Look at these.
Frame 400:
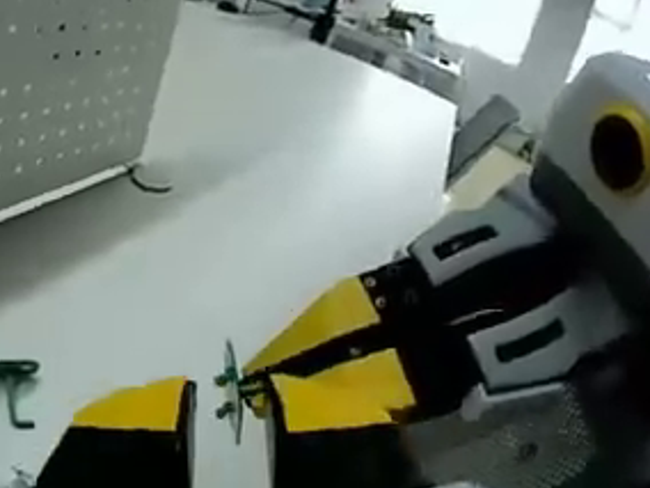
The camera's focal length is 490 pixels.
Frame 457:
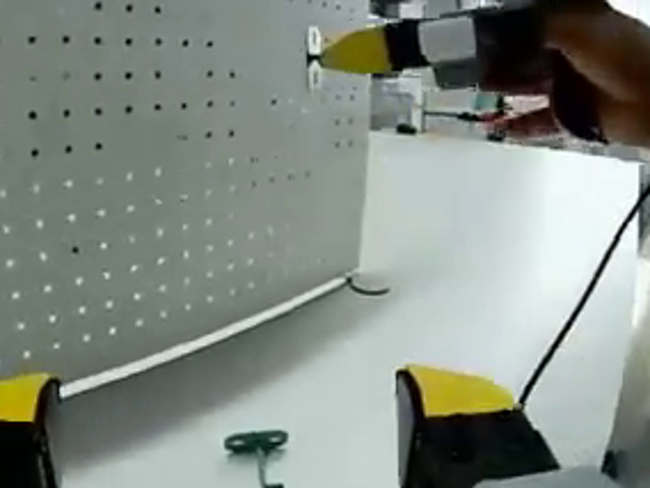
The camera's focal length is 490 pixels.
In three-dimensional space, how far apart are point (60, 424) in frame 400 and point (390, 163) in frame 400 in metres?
0.757 metres.
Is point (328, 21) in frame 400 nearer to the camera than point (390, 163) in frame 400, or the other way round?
Point (390, 163) in frame 400.
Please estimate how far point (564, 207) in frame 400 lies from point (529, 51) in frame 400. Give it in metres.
5.469 metres.
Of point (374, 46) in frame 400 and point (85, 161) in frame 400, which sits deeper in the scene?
Point (374, 46) in frame 400.
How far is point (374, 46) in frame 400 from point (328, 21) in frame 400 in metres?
1.250 metres.
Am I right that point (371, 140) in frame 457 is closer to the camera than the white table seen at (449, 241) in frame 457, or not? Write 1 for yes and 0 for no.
0
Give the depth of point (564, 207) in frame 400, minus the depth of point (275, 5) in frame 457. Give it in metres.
-0.249 metres.
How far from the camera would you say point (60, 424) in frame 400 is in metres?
0.255 metres.
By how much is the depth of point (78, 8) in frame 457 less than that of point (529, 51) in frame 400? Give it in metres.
4.467 metres.
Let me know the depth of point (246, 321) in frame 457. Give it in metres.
0.510 metres.
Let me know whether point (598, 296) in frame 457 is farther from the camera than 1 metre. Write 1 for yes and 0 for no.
0
